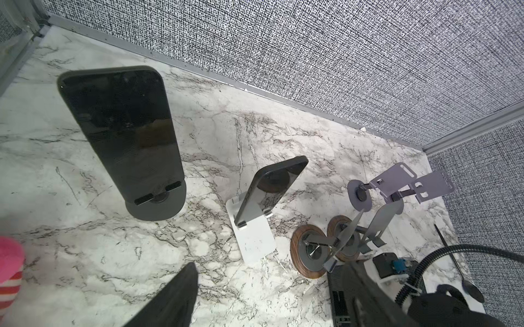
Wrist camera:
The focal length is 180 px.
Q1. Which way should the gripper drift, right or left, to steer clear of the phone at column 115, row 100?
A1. right

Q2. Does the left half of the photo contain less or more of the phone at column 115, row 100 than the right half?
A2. more

